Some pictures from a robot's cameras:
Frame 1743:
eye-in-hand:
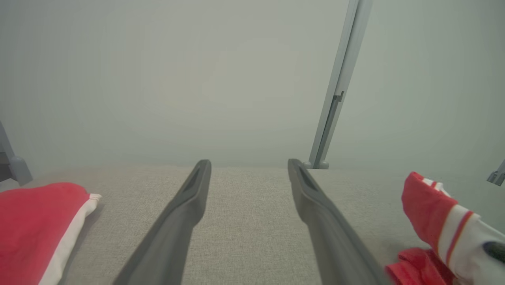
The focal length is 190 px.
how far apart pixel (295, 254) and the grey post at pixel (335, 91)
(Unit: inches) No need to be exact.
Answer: roughly 23 in
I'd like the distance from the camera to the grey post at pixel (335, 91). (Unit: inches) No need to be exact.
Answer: roughly 25 in
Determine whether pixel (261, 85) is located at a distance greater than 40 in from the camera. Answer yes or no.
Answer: no
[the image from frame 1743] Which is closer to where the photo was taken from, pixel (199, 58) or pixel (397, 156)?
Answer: pixel (199, 58)
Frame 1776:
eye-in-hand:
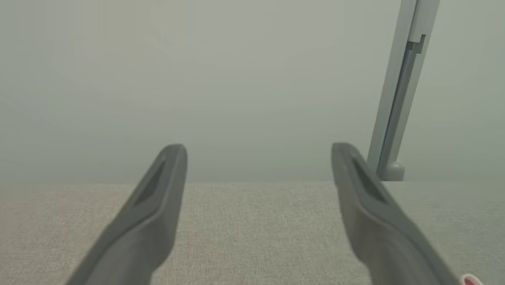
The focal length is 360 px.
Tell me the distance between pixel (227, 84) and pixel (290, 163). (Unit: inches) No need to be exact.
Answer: roughly 8 in
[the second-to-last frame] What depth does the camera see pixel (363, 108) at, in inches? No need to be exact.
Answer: roughly 26 in
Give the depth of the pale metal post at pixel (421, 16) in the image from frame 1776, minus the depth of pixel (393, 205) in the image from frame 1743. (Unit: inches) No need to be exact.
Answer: 12 in
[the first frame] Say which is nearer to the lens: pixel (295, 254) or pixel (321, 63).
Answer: pixel (295, 254)
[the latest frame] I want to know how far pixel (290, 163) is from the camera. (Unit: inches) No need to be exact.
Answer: roughly 28 in
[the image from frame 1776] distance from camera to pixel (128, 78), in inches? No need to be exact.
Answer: roughly 23 in
